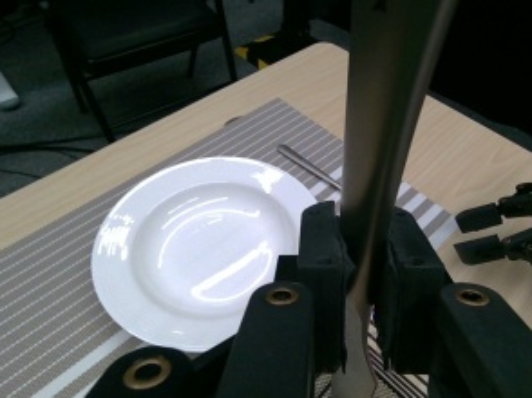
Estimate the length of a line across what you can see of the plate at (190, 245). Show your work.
Real size ~ 20.6 cm
Opposite edges: (127, 331), (256, 161)
Size in the image = sqrt((256 - 127)**2 + (331 - 161)**2) = 213 px
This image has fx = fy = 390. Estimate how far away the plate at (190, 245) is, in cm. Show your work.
Distance from the camera = focal length * real size / size in the image = 390 * 20.6 / 213 = 37.7 cm
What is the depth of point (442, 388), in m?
0.075
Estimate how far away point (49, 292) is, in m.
0.355
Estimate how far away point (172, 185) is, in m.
0.402
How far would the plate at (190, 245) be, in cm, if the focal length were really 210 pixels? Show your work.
Distance from the camera = focal length * real size / size in the image = 210 * 20.6 / 213 = 20.3 cm
